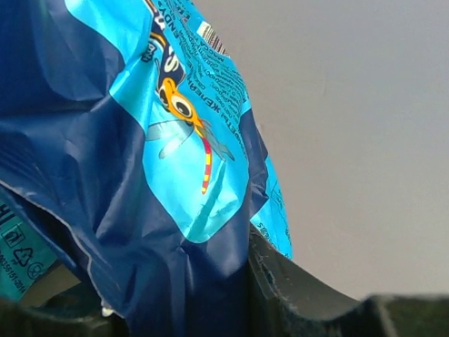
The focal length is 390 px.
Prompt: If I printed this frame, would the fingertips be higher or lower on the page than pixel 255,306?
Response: Higher.

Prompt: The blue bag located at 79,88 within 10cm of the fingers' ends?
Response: Yes.

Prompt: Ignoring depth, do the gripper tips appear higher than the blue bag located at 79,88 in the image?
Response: No.

